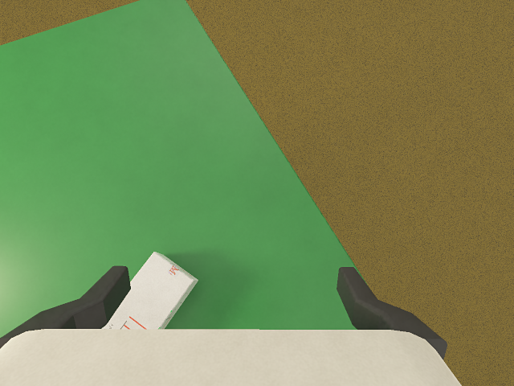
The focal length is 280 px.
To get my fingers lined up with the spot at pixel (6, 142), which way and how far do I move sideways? Left 10 in.
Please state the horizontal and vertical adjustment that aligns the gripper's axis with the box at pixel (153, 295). Left 3 in and down 3 in.
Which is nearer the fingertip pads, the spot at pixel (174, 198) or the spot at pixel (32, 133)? The spot at pixel (174, 198).
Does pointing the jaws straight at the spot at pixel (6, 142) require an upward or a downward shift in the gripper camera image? Up.
